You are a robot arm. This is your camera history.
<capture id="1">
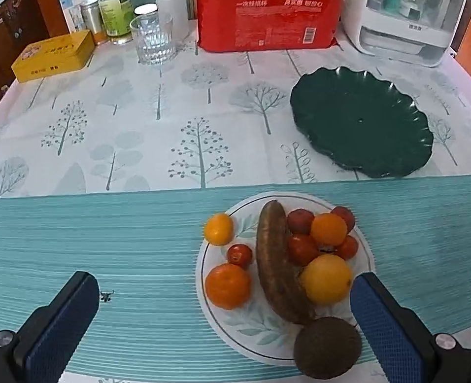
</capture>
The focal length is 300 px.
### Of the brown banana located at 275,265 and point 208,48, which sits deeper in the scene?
point 208,48

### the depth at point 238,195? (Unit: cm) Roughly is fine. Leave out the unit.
37

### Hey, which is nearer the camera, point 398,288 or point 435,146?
point 398,288

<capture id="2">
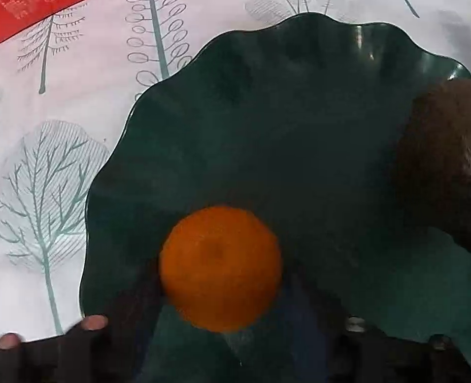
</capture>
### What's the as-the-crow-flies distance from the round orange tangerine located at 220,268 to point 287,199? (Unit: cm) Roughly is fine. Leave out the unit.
5

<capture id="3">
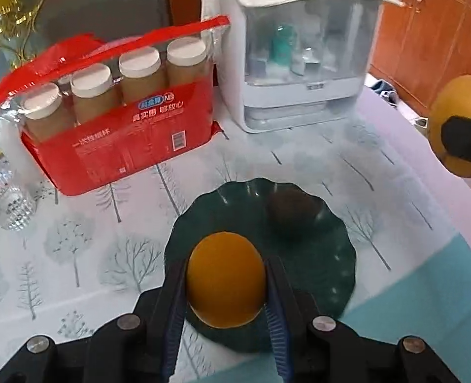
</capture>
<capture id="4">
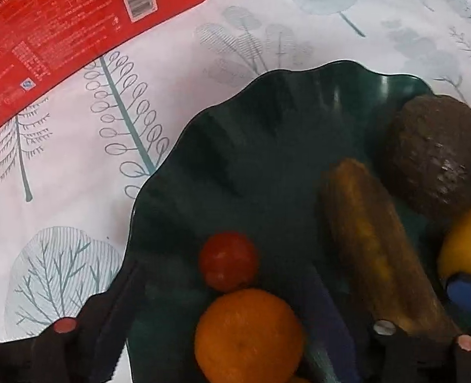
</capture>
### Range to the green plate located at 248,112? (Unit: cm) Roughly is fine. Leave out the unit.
15

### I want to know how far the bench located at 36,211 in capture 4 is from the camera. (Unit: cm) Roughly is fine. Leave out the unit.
16

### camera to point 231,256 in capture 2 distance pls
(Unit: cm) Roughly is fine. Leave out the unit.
10

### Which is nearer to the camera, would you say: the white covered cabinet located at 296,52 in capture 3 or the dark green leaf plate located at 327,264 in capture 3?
dark green leaf plate

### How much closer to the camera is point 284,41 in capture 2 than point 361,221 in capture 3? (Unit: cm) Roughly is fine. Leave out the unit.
29

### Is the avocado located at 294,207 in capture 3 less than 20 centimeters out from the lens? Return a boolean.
false

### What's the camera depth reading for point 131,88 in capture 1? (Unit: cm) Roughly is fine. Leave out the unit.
49

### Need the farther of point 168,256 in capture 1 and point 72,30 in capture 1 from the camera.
point 72,30 in capture 1

